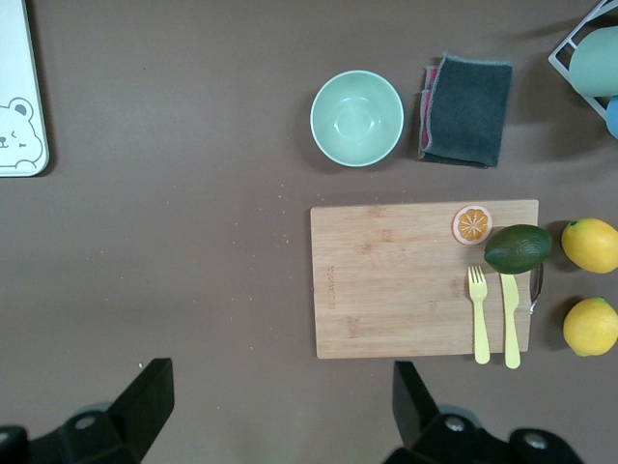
### How wide should I open the fingers to get around the green bowl in cm? Number only.
12.0

### In the actual world, the cutting board at (391, 299) is how far from the green bowl at (357, 108) in cm? Number only.
28.2

